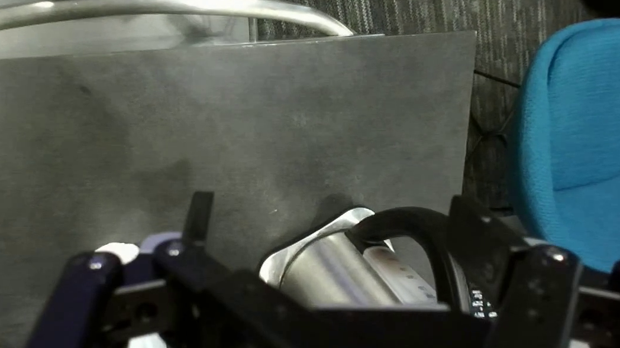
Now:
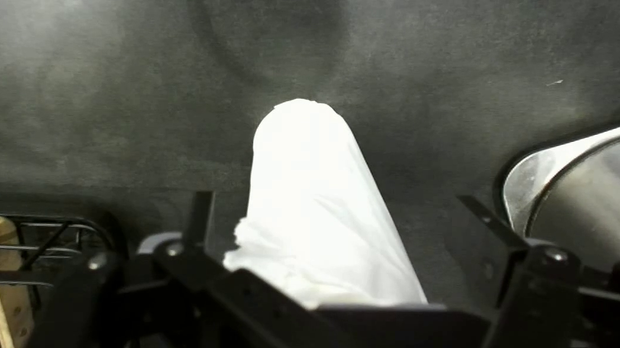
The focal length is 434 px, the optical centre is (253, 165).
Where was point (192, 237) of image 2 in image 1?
on the gripper
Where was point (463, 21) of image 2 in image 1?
[210, 183]
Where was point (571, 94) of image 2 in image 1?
[284, 217]
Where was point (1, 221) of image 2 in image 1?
out of view
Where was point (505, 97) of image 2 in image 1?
[247, 223]
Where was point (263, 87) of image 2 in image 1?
[84, 239]
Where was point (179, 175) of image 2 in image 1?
[25, 312]
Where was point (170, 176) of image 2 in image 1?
[17, 314]
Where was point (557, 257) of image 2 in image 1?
on the gripper
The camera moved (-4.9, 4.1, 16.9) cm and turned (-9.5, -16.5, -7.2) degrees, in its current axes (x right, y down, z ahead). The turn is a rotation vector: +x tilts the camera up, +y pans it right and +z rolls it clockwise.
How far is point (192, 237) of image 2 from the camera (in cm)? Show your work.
Match in image 1: it moves with the camera, so can't triangulate
Depth ≈ 12.5 cm
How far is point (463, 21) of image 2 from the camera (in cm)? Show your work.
Match in image 1: (210, 183)
Lens distortion: small
With the camera's turn undone = (210, 183) rotated by (9.5, 16.5, 7.2) degrees = (339, 113)
Disparity in x = 339 - 463 = -124 px
Pixels from centre = 339 - 253 = 86 px
Depth = (focal length * move right - pixels from centre * move ahead) / disparity = (434 * (-4.9) - 86 * 16.9) / (-124) = (-2126.6 - 1453.4) / (-124) = -3580 / (-124) = 28.9 cm
